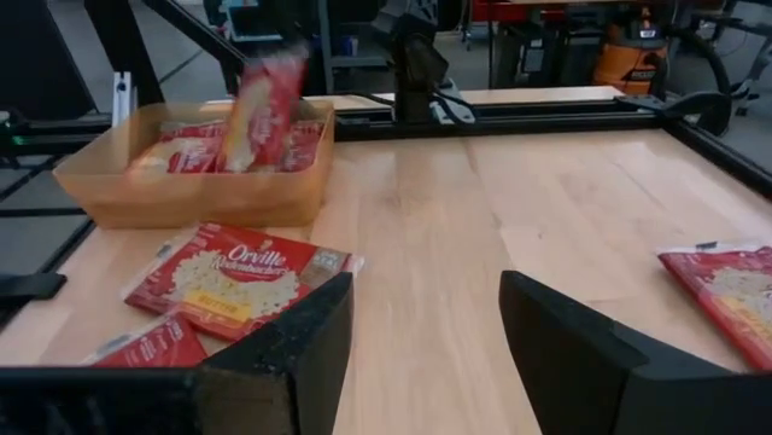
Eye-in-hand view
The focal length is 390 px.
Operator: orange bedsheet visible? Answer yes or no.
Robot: No
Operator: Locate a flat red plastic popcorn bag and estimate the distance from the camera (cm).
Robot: (261, 111), 40.7 centimetres
